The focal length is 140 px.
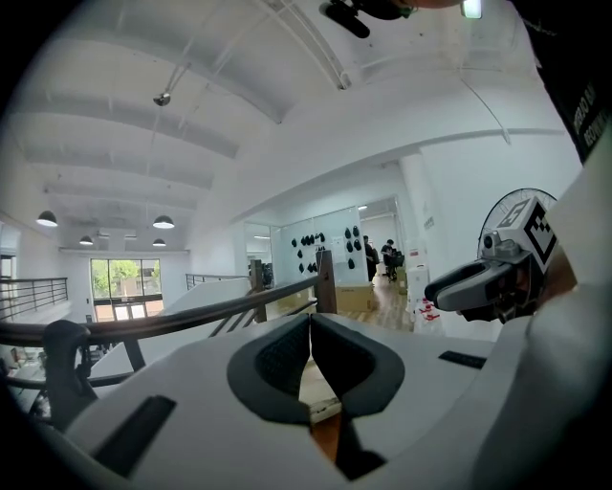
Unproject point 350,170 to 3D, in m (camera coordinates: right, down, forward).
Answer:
(0.507, -0.861, 1.547)

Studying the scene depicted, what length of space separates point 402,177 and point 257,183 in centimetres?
300.6

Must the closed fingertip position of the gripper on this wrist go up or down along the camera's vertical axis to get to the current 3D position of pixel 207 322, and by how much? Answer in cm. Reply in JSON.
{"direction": "down", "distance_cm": 30.8}

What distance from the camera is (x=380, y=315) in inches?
92.72

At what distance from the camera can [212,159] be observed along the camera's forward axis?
2740 mm

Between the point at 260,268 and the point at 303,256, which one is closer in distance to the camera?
the point at 260,268

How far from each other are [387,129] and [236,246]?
11.408 ft

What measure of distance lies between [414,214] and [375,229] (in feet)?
9.022

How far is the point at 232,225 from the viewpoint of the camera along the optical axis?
126.11 inches

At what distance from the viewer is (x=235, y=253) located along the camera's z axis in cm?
317.2

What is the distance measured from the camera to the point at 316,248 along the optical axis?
3848mm

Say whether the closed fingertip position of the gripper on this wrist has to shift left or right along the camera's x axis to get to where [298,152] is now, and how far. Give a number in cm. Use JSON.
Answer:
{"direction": "left", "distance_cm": 12.1}

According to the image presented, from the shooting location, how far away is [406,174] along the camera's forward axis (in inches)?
87.82

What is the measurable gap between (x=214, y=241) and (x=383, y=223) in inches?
223.69

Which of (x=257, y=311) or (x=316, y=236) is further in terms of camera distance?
(x=316, y=236)

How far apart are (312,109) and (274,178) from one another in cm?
120.5

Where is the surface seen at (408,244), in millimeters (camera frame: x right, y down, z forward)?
(1612, 3, 2017)

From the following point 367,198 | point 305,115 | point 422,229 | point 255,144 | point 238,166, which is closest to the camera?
point 305,115

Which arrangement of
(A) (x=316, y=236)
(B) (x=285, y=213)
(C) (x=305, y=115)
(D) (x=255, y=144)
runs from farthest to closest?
(B) (x=285, y=213) → (A) (x=316, y=236) → (D) (x=255, y=144) → (C) (x=305, y=115)

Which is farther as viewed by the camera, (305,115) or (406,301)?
(406,301)

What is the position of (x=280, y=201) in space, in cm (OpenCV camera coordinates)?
(-42.0, -68.2, 222.2)

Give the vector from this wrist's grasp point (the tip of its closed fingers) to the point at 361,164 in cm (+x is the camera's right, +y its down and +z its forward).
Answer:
(59.5, -93.7, 130.5)

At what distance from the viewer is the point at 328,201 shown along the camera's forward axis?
3674 mm

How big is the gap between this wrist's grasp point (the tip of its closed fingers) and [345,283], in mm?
3344

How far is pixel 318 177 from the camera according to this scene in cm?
164.5

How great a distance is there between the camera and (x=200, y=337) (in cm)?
147.3

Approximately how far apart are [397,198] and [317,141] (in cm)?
218.2
